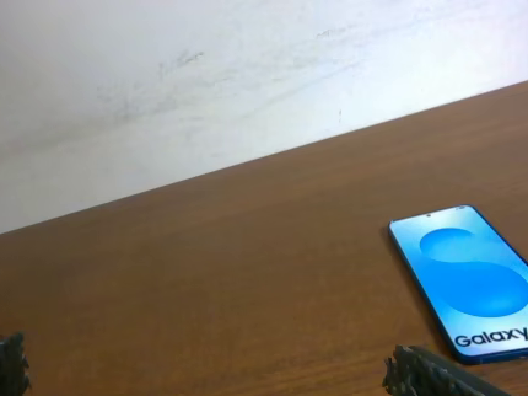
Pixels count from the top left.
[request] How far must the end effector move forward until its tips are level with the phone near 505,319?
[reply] 133 mm
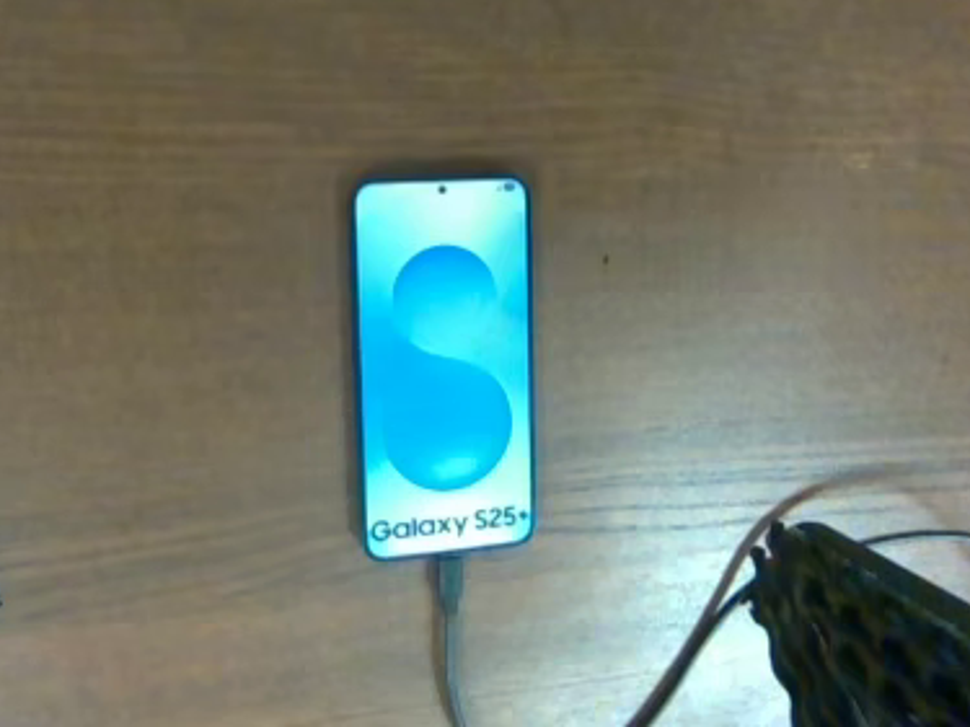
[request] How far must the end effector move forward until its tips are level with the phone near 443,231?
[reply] 242 mm
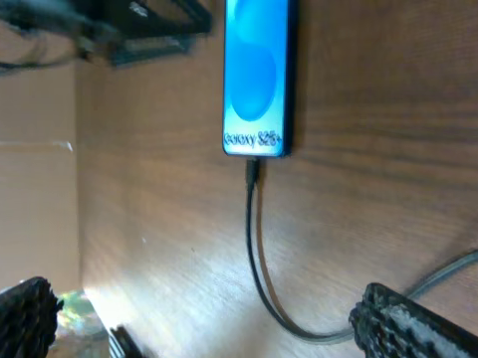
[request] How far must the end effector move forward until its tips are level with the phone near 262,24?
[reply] 185 mm
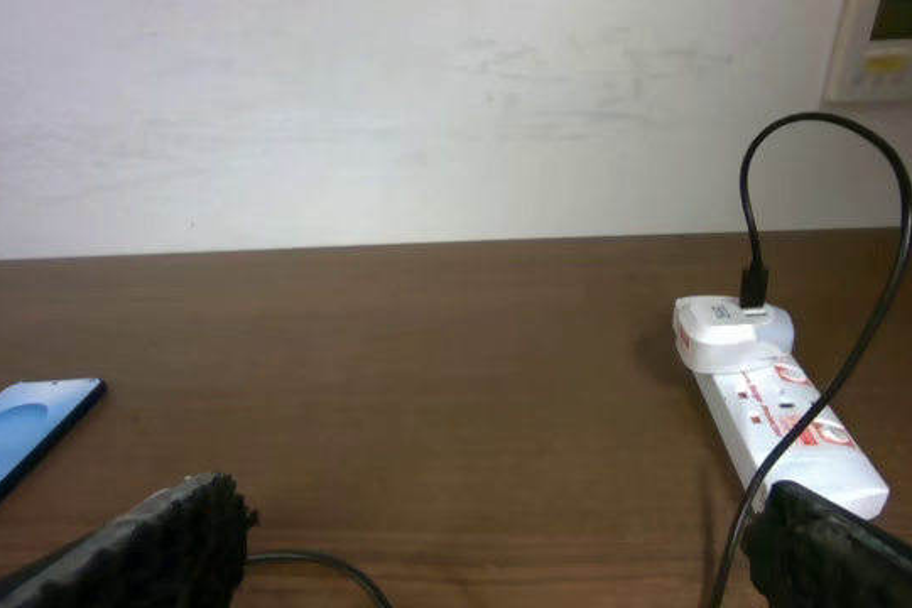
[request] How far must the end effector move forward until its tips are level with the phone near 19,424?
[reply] 225 mm
